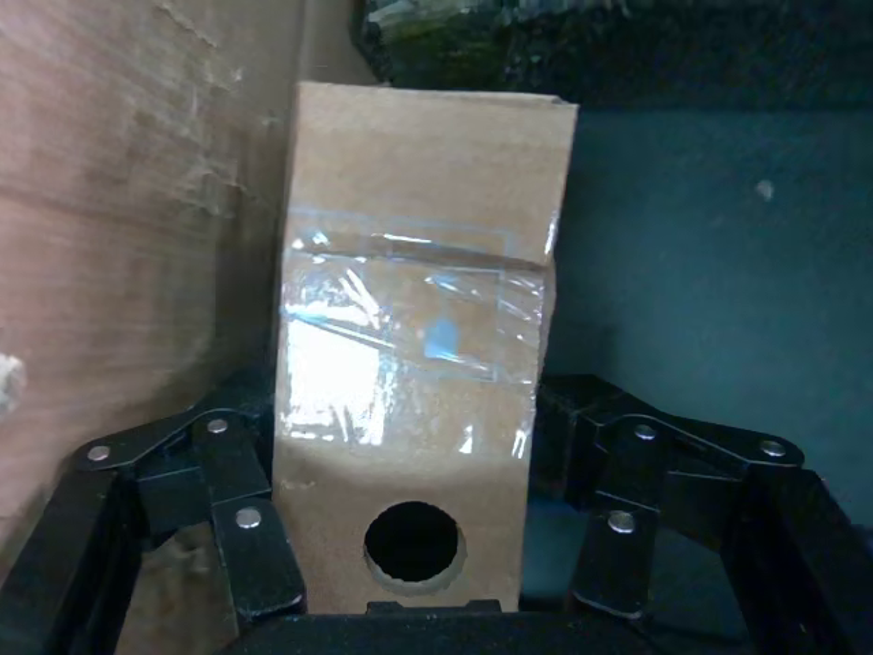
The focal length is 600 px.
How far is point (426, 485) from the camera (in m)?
0.12
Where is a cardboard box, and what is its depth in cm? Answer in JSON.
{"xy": [426, 190], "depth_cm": 11.9}
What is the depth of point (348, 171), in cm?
11.9
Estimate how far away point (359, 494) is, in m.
0.12
